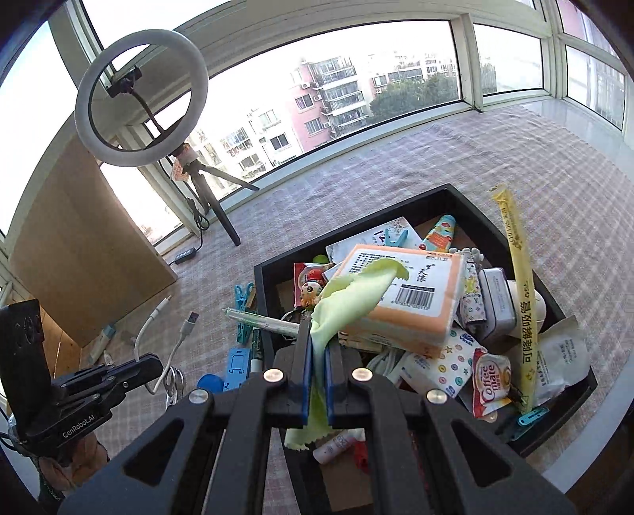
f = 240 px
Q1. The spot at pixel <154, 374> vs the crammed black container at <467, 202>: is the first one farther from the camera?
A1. No.

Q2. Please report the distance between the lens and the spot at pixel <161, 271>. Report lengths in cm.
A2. About 44.9 cm.

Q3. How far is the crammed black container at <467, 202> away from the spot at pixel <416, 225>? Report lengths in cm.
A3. About 8.7 cm.

